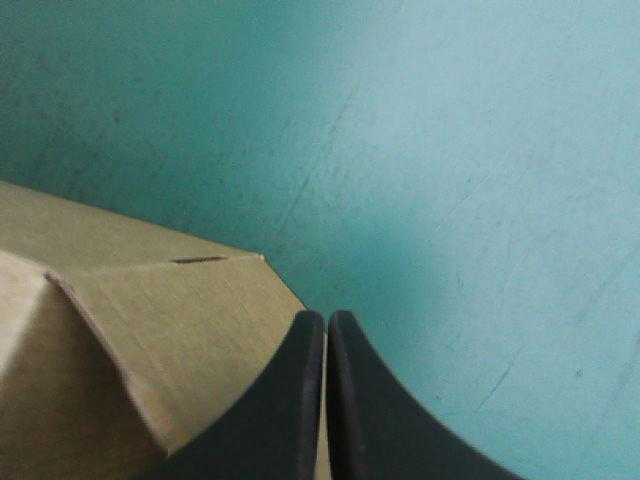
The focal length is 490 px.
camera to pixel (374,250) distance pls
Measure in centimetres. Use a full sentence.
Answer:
Along the camera's viewing axis, pixel (374,250) is 27.0 centimetres out.
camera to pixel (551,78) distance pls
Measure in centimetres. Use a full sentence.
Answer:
Along the camera's viewing axis, pixel (551,78) is 26.0 centimetres out.
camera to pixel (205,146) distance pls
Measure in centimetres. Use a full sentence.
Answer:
Along the camera's viewing axis, pixel (205,146) is 28.1 centimetres out.
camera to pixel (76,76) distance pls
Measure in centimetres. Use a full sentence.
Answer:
Along the camera's viewing axis, pixel (76,76) is 29.0 centimetres out.
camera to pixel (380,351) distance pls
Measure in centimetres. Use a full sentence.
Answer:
Along the camera's viewing axis, pixel (380,351) is 26.9 centimetres out.
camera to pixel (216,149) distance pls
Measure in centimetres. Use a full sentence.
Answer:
Along the camera's viewing axis, pixel (216,149) is 28.0 centimetres out.
